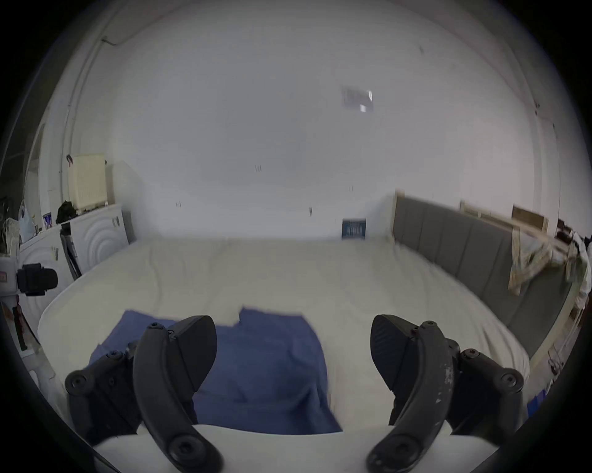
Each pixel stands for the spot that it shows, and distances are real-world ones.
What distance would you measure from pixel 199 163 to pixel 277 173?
1.836 feet

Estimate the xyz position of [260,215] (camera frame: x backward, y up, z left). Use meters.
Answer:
(-1.156, 0.146, 0.242)

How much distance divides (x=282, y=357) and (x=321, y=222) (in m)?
0.937

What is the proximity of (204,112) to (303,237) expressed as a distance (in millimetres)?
1152

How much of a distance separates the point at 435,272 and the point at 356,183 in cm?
74.9

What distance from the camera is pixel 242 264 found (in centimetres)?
80.1

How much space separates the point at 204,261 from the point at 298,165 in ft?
2.620

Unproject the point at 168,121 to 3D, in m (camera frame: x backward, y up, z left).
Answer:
(-0.894, 0.877, 0.963)

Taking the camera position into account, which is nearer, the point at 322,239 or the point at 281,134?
the point at 281,134

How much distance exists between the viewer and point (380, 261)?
31.23 inches

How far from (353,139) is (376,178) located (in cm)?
30.9

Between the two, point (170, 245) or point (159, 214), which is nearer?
point (170, 245)

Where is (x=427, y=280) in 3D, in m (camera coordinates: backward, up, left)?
(-0.573, -0.180, -0.538)

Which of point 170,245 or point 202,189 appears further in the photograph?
point 202,189

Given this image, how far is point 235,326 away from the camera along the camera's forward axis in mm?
436

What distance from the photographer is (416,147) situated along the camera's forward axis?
39.64 inches

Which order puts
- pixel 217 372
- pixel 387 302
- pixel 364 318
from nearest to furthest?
pixel 217 372 < pixel 364 318 < pixel 387 302

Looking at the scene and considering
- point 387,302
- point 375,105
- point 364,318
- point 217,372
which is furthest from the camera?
point 375,105

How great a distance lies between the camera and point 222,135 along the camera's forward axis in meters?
0.972

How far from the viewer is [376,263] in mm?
776

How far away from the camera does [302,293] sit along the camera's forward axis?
0.597 m

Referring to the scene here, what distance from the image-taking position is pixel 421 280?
586mm

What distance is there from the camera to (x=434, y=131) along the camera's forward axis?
0.949 m
